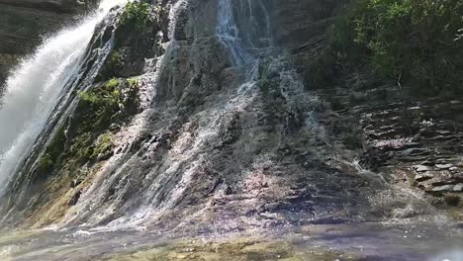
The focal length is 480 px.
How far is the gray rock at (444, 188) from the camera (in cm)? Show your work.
Edge pixels: (431, 189), (453, 187)
Physical span ~ 30.8 cm
Span in the image = sqrt((453 - 431)**2 + (189 - 187)**2) = 22 px
Depth = focal length * physical span / span in the image = 480 * 30.8 / 22 = 672.0 cm
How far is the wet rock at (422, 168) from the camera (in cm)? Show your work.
Edge pixels: (414, 168), (431, 168)
Physical span ~ 26.6 cm
Span in the image = 431 - 414 = 17 px
Depth = focal length * physical span / span in the image = 480 * 26.6 / 17 = 751.1 cm
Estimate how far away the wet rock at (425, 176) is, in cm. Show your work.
Edge pixels: (414, 179), (433, 174)
Physical span ~ 28.9 cm
Span in the image = sqrt((433 - 414)**2 + (179 - 174)**2) = 20 px
Depth = focal length * physical span / span in the image = 480 * 28.9 / 20 = 693.6 cm
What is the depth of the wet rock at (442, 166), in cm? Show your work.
Edge pixels: (435, 166), (453, 165)
Physical span ~ 27.1 cm
Span in the image = sqrt((453 - 435)**2 + (166 - 165)**2) = 18 px
Depth = focal length * physical span / span in the image = 480 * 27.1 / 18 = 722.7 cm
